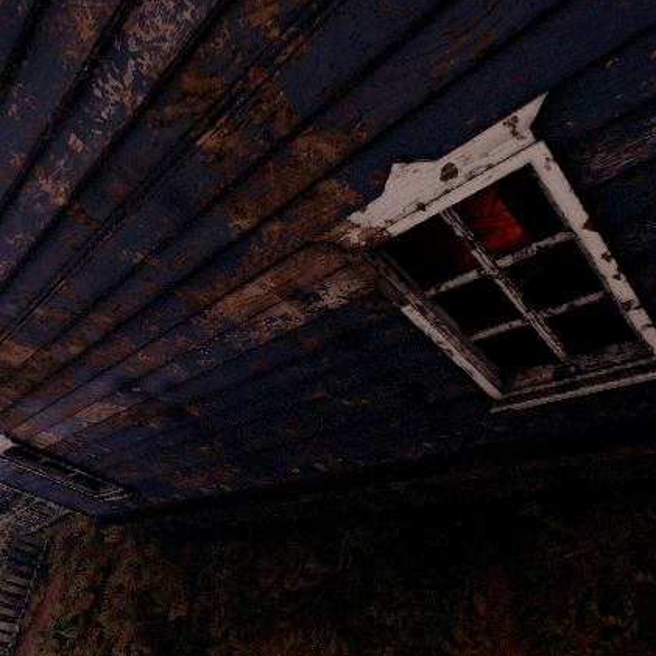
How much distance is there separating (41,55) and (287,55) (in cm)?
96

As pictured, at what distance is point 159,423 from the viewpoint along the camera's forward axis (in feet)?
14.6

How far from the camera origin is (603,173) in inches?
73.8

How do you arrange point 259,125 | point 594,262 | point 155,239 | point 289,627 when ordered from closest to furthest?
1. point 259,125
2. point 594,262
3. point 155,239
4. point 289,627

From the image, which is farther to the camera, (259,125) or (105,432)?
(105,432)

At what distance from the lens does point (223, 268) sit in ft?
8.76

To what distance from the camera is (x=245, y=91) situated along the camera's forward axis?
1.89 meters

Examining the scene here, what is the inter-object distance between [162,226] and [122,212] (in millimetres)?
212

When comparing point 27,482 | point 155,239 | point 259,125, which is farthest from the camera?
point 27,482

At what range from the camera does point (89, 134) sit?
2167 millimetres

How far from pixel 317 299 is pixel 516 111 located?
4.37ft

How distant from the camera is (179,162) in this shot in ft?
7.15

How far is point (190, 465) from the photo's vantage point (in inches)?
202

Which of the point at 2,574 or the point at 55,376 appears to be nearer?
the point at 55,376

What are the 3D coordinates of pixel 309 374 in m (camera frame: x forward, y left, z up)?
(3.32, 0.13, -0.32)

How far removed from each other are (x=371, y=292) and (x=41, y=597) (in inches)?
477

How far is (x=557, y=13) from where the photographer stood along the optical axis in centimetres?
155

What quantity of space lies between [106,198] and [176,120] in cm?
64

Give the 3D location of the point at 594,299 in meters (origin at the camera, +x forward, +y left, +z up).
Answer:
(2.42, -1.28, 0.13)

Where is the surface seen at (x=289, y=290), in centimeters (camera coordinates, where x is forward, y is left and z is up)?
(269, 21, 19)

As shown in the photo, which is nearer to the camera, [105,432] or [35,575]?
[105,432]

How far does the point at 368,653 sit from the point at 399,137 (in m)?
4.96

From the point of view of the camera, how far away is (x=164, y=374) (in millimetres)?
3709
